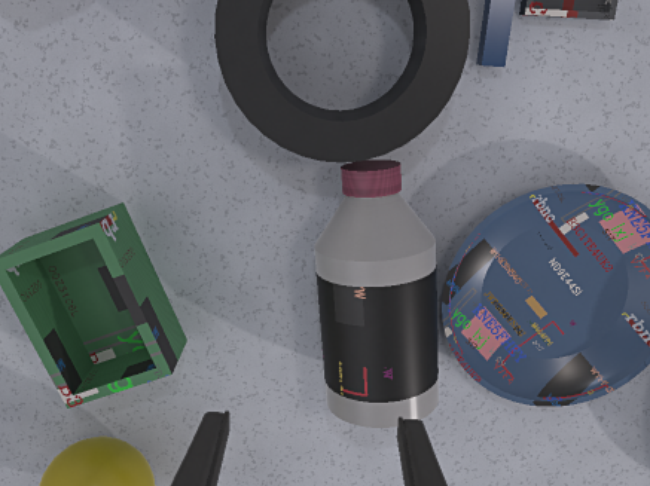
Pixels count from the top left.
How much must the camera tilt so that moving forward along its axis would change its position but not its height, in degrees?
73
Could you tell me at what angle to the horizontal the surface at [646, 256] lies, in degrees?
29
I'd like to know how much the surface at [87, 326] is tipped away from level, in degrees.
0
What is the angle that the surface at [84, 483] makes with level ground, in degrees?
48
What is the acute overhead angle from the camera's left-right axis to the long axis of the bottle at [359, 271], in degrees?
86
